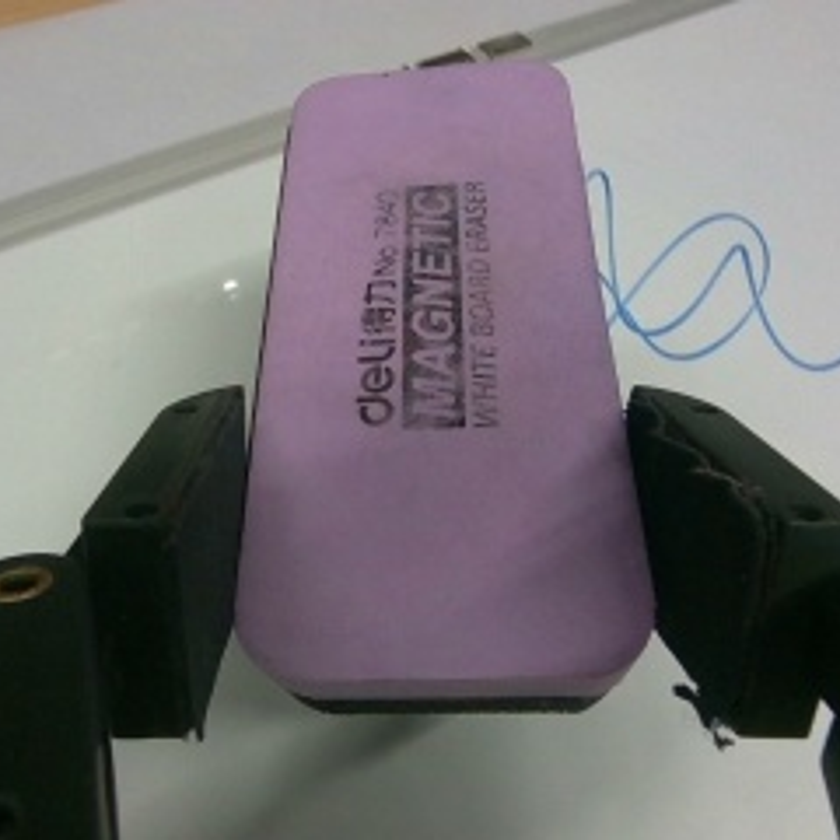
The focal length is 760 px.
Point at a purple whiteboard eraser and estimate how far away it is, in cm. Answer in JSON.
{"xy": [449, 589], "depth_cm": 8.9}
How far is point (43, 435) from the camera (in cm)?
16.8
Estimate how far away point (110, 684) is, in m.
0.07
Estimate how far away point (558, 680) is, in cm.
8.4
